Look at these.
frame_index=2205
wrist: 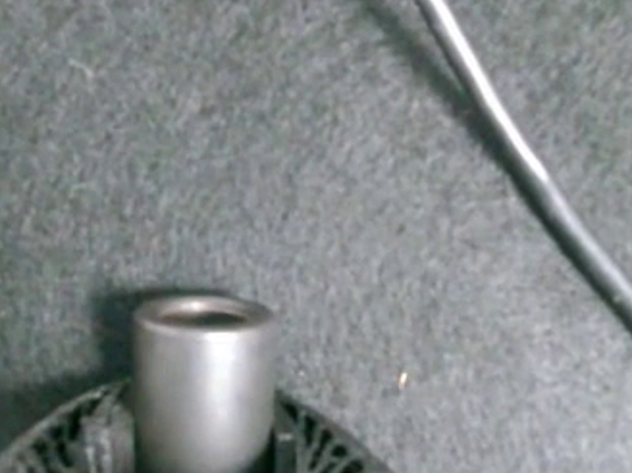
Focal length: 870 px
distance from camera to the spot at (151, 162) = 13.3 centimetres.
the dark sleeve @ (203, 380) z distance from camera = 10.9 centimetres.
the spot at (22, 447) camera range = 10.4 centimetres.
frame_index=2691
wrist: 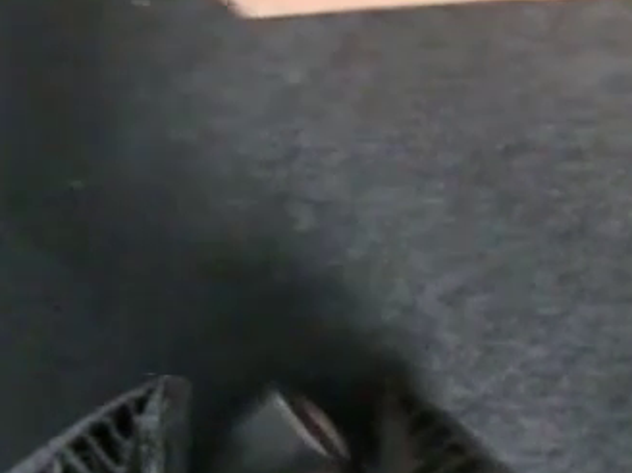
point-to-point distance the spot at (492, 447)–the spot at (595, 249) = 3.3 centimetres.
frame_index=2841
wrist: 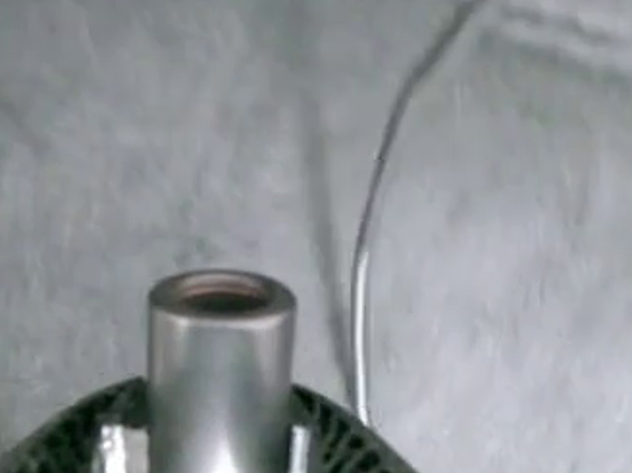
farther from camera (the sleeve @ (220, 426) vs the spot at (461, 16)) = The spot at (461, 16).
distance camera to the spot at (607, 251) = 25.0 centimetres.
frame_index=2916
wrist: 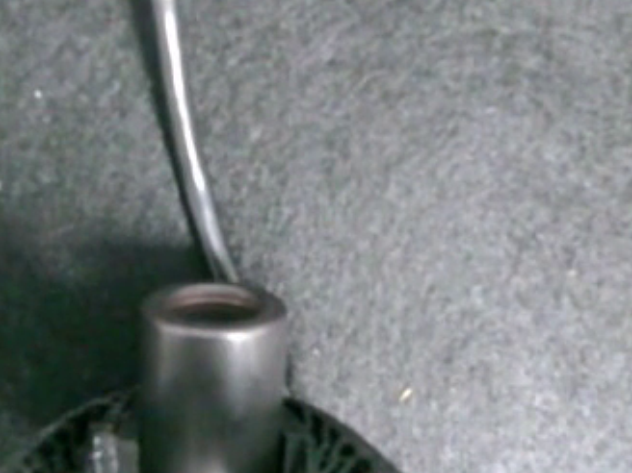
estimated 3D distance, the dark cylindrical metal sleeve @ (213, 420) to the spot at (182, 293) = 1.7 centimetres.
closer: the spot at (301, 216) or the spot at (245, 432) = The spot at (245, 432).
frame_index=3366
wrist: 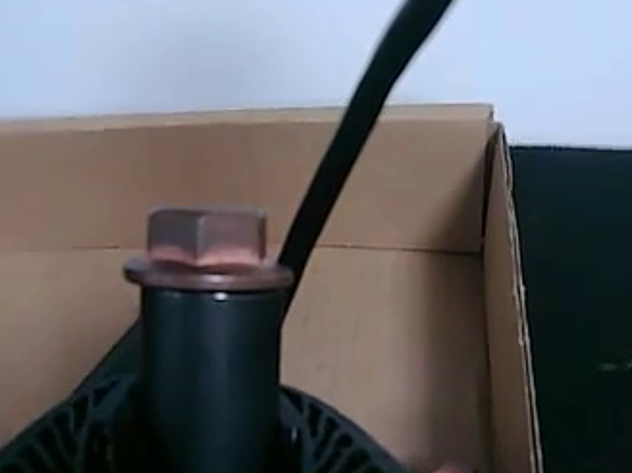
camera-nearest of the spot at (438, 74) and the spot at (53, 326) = The spot at (53, 326).
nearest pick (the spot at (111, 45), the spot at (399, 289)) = The spot at (399, 289).
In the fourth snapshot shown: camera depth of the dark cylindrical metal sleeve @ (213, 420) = 10.4 centimetres.
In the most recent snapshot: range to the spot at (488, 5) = 24.4 centimetres.
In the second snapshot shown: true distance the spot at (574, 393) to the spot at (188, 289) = 6.3 centimetres.
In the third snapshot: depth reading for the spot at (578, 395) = 26.4 centimetres.
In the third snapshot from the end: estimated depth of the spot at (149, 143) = 22.4 centimetres.
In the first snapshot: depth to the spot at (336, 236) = 13.1 centimetres.
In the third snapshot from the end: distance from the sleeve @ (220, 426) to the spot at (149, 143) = 13.0 centimetres.
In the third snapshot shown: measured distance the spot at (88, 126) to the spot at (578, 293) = 14.2 centimetres.
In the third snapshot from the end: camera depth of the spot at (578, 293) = 25.3 centimetres.
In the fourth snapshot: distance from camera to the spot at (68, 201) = 12.1 centimetres.
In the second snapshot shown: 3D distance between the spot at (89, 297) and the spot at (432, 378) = 6.1 centimetres.
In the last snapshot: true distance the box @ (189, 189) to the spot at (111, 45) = 6.9 centimetres.
